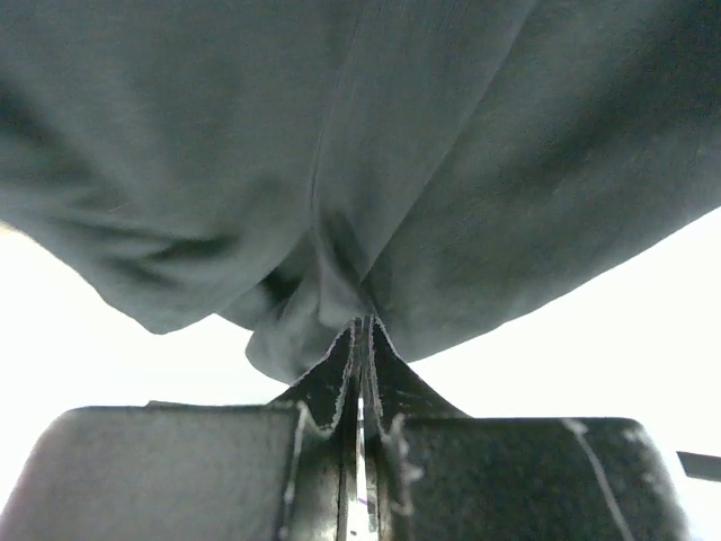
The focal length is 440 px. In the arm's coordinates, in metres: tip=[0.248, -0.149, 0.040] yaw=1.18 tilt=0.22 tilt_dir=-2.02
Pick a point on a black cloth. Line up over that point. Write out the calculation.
Black cloth: at (288, 168)
Spot straight below the gripper: (369, 297)
Offset right in the image ≈ -0.028 m
Offset up in the image ≈ 0.040 m
Image right, in the arm's axes = (cos(yaw), sin(yaw)) = (cos(1.18), sin(1.18)) = (0.381, 0.925)
Image up, in the arm's axes = (-sin(yaw), cos(yaw)) = (-0.925, 0.381)
Move = offset right * image right + offset up * image up = -0.028 * (0.381, 0.925) + 0.040 * (-0.925, 0.381) = (-0.048, -0.011) m
Goal = tip + move = (0.248, -0.149) + (-0.048, -0.011) = (0.200, -0.160) m
Distance to move = sqrt((-0.048)^2 + (-0.011)^2) = 0.049 m
Lined up to begin with (within 0.02 m)? 0.049 >= 0.02, so no
